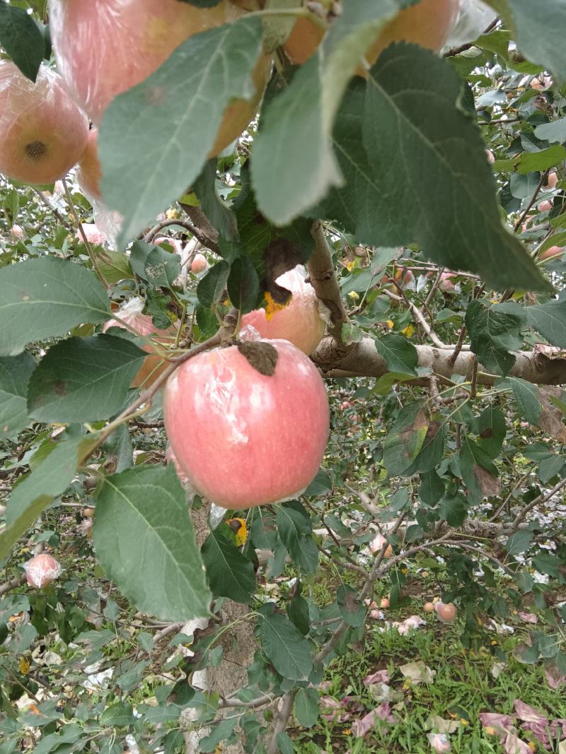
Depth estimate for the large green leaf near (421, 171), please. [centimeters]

23.2 centimeters

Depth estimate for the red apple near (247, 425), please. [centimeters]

34.0 centimeters

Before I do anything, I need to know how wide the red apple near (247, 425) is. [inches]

3.3 inches

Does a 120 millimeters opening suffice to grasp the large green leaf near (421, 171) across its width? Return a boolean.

true

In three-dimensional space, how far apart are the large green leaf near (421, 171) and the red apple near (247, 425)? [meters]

0.155 meters

